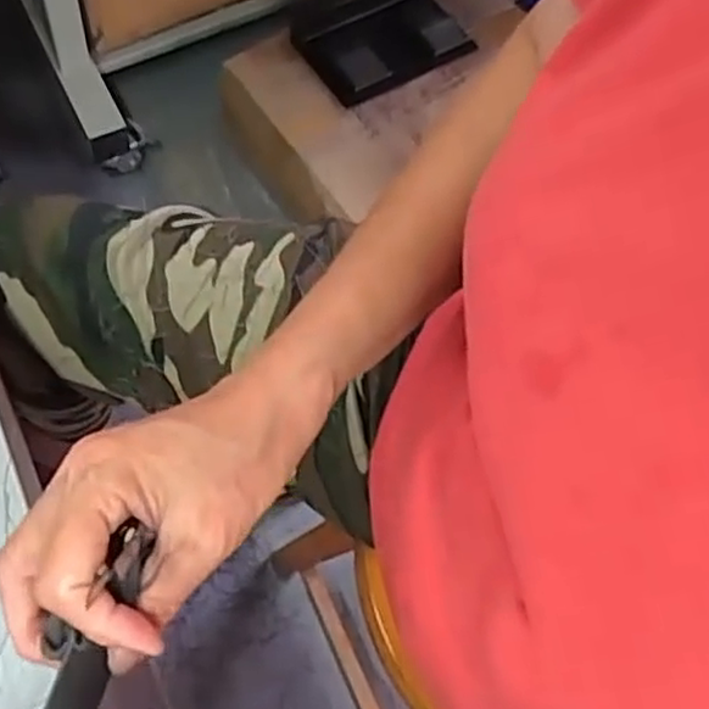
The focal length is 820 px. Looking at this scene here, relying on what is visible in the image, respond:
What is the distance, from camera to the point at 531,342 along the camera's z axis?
263 mm

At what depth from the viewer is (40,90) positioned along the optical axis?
127.8 cm

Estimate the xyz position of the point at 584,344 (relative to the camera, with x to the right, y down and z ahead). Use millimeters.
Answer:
(62, -4, 247)

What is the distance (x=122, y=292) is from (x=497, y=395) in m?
0.293

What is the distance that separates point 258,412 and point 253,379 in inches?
0.68

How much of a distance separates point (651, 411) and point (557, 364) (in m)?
0.031

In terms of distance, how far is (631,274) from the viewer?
0.234 meters

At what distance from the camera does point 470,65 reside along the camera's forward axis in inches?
47.48

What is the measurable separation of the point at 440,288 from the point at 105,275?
230 millimetres

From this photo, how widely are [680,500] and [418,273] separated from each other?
0.510 ft

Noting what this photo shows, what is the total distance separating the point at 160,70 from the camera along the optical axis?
4.130 feet

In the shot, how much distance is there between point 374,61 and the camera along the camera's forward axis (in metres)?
1.158

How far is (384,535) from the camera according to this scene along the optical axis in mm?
462

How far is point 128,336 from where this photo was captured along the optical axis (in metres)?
0.501

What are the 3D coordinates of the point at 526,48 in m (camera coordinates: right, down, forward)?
(0.073, -0.136, 0.372)

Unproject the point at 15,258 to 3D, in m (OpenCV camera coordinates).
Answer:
(-0.218, -0.062, 0.496)

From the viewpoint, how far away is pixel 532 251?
10.25 inches
